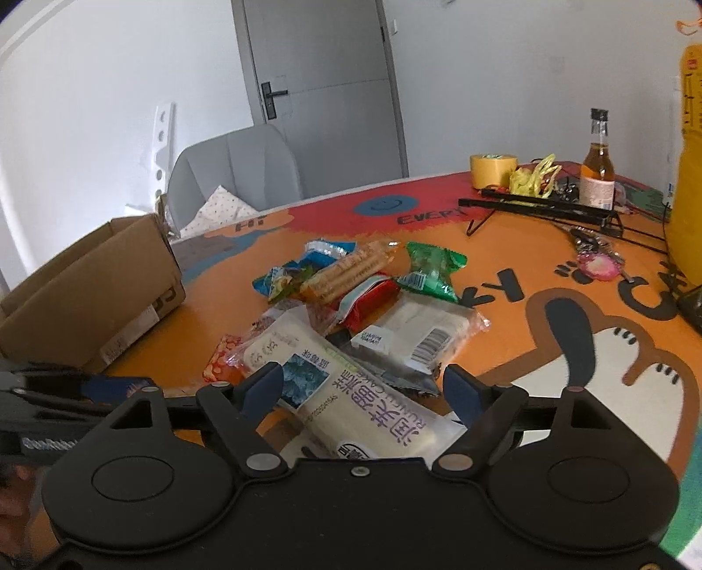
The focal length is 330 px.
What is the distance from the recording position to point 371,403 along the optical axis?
136 millimetres

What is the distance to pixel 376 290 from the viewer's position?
0.26 metres

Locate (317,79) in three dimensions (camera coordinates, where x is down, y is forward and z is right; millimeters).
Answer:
(-1238, 1634, -257)

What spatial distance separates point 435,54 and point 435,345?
4.967ft

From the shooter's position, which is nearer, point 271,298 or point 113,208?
point 271,298

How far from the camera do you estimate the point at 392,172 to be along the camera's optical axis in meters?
2.04

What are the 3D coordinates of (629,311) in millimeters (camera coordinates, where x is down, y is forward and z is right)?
(18, 199, 217)

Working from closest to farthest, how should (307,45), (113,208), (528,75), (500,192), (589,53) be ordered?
(500,192)
(589,53)
(528,75)
(307,45)
(113,208)

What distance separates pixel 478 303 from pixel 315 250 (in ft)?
0.53

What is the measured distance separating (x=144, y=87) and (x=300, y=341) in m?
2.12

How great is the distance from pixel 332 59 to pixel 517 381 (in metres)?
2.02

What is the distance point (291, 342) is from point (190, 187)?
41.82 inches

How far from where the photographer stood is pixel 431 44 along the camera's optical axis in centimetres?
115.8

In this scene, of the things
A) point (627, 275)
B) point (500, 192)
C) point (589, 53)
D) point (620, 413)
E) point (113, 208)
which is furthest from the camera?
point (113, 208)

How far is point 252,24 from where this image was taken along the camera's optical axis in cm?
135.6

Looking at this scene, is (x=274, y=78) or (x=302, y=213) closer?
(x=302, y=213)

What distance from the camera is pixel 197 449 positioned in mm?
55

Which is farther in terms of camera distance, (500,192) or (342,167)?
(342,167)

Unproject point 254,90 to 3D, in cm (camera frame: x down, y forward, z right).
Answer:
(-115.8, 157.8, -62.3)

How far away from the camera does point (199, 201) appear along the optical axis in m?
1.02

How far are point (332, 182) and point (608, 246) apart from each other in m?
1.87

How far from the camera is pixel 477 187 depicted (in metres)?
0.49

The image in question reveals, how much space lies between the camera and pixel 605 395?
14.9cm
